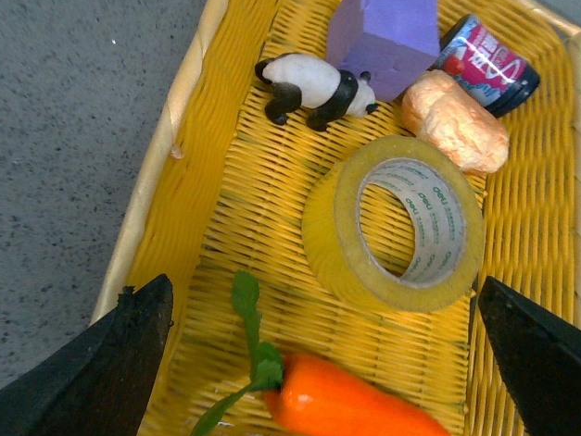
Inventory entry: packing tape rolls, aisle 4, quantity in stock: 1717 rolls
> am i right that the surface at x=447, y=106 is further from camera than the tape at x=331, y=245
yep
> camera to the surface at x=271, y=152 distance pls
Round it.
roughly 0.25m
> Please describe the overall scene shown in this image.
The image looks down into a yellow woven basket resting on a dark, speckled grey surface. The basket contains a roll of tape, a panda figure, a purple box-shaped object, a small can, a rough light-brown item and an orange carrot-like object with green leaves. Two dark gripper fingers are visible at the left and right edges.
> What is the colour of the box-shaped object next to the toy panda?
Purple
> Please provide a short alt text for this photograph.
A yellow woven basket holds a roll of tape, a toy panda and several other small items.
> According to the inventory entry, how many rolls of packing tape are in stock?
The inventory entry states that 1717 rolls of packing tape are in stock.
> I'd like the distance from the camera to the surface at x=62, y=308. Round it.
roughly 0.20m
